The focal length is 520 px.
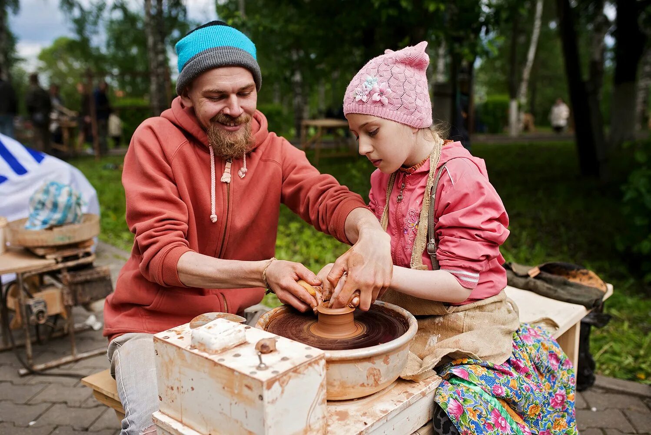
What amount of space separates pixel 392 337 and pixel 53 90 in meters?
18.2

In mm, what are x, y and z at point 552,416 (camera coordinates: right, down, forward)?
(942, 825, 2148)

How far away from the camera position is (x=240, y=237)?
7.86 feet

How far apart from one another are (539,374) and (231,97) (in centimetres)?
175

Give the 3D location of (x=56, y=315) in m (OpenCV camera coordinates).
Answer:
(-2.24, 0.82, 4.31)

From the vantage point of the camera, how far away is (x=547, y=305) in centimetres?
289

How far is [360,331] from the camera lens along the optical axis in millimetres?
1762

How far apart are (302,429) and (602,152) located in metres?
8.73

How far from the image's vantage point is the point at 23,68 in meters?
54.3

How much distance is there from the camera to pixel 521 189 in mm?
8227

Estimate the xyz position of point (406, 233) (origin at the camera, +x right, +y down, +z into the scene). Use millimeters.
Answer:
(321, 63, 2053)

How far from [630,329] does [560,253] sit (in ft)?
5.29

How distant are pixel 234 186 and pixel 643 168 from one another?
4259mm

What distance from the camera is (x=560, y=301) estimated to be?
9.71 ft

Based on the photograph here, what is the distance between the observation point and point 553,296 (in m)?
3.00

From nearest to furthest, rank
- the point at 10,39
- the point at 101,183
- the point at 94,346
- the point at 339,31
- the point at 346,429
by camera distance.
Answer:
1. the point at 346,429
2. the point at 94,346
3. the point at 339,31
4. the point at 101,183
5. the point at 10,39

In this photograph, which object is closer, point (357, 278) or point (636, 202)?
point (357, 278)

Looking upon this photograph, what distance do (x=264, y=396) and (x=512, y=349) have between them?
1.17m

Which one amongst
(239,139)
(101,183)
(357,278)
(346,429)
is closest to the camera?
(346,429)

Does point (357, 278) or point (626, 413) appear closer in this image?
point (357, 278)

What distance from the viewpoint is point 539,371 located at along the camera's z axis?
7.04 feet

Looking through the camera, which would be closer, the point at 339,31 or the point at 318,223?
the point at 318,223

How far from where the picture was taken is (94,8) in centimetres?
2147
